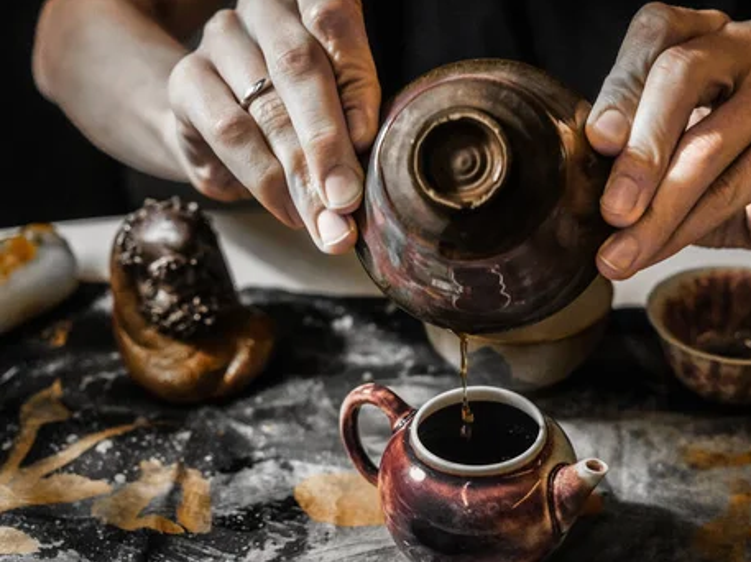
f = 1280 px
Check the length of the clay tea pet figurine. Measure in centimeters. 8.0 cm
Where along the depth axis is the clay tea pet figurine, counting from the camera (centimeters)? 49.8 cm
